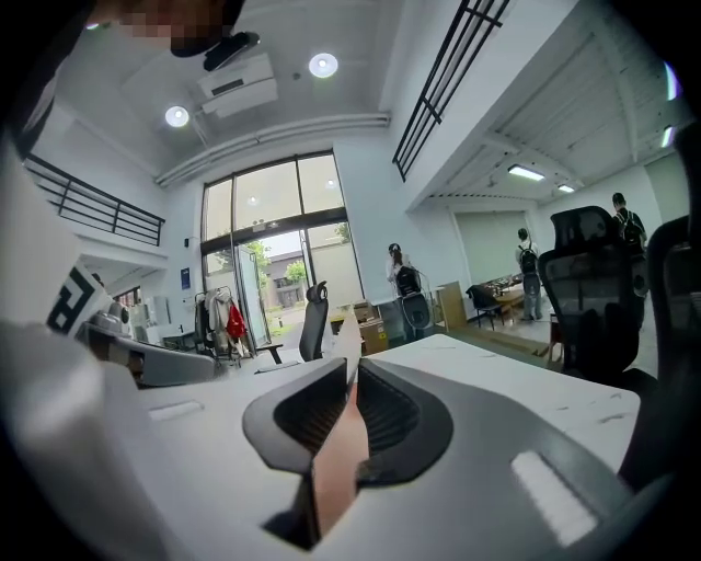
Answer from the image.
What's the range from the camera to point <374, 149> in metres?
3.14 meters
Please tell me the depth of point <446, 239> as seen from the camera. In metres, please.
3.09 meters
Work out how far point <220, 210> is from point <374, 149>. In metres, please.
3.81 meters
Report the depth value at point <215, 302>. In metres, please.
2.46 meters
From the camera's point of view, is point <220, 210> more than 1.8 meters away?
Yes
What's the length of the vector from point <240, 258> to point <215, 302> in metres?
1.07 meters
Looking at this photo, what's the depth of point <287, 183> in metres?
3.29 meters
